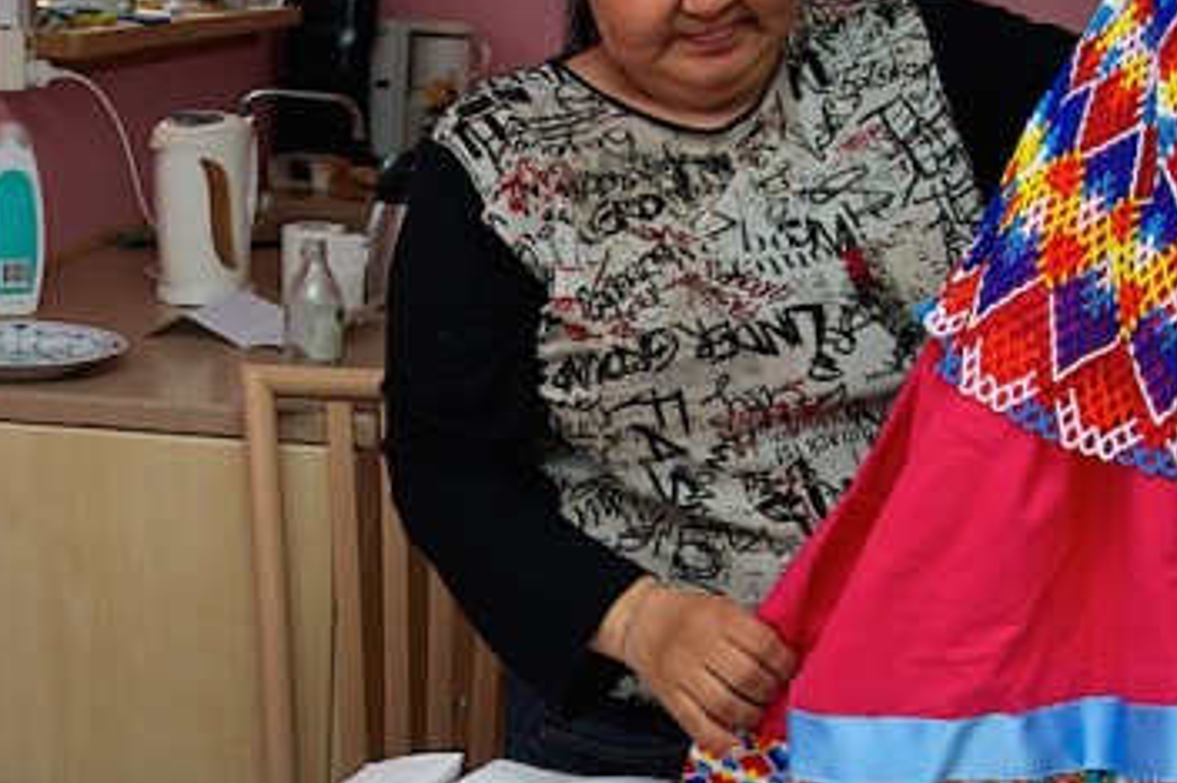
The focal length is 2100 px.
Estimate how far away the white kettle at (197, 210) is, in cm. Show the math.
Edge pixels: (203, 111), (203, 307)
Physical size ≈ 24.2 cm
Size in the image = 307 - 111 = 196 px
Depth = focal length × physical size / size in the image = 2100 × 24.2 / 196 = 259.3 cm
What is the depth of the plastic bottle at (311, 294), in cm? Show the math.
Edge pixels: (315, 238), (315, 364)
Physical size ≈ 13.9 cm
Size in the image = 364 - 238 = 126 px
Depth = focal length × physical size / size in the image = 2100 × 13.9 / 126 = 231.7 cm
